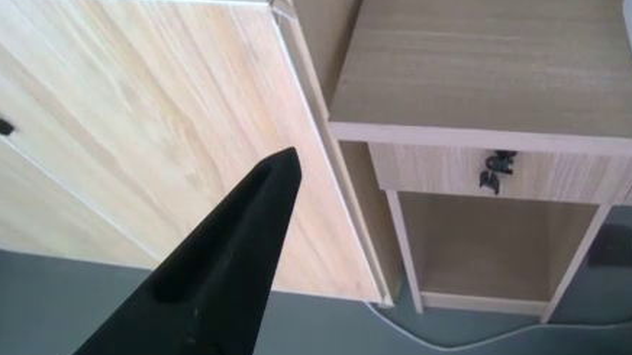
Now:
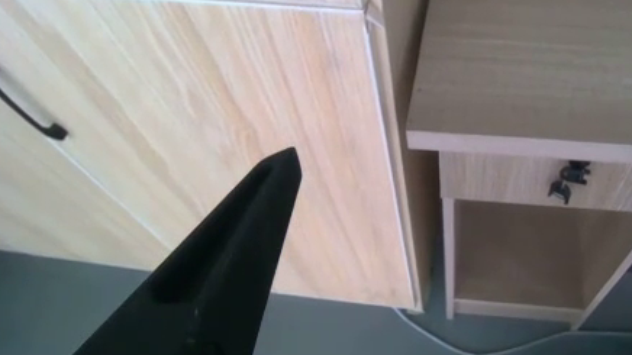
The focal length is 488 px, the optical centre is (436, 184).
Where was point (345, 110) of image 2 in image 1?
[273, 103]
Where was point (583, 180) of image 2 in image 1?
[508, 170]
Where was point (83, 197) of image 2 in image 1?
[44, 193]
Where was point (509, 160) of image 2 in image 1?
[436, 150]
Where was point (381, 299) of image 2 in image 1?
[349, 293]
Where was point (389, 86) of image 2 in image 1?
[312, 78]
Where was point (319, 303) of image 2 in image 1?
[292, 298]
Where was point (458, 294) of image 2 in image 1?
[424, 288]
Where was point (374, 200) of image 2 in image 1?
[320, 193]
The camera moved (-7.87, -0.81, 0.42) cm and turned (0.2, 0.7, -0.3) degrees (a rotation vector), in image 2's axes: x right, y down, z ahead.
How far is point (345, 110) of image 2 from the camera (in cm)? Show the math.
Match in image 1: (273, 103)
Lens distortion: small
With the camera's turn undone = (273, 103) rotated by (-0.2, -0.7, 0.3) degrees = (267, 104)
Parallax in x = 267 − 345 = -78 px
Pixels from centre = 267 − 436 = -169 px
Depth = (focal length × move right − pixels from centre × move ahead) ÷ parallax = (488 × (-7.87) − (-169) × 0.42) ÷ (-78) = (-3840.56 − (-70.98)) ÷ (-78) = -3769.58 ÷ (-78) = 48.3 cm
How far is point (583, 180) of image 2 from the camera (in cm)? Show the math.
Match in image 1: (508, 170)
Lens distortion: small
With the camera's turn undone = (508, 170) rotated by (-0.2, -0.7, 0.3) degrees = (502, 172)
Parallax in x = 502 − 583 = -81 px
Pixels from centre = 502 − 436 = 66 px
Depth = (focal length × move right − pixels from centre × move ahead) ÷ parallax = (488 × (-7.87) − 66 × 0.42) ÷ (-81) = (-3840.56 − 27.72) ÷ (-81) = -3868.28 ÷ (-81) = 47.8 cm
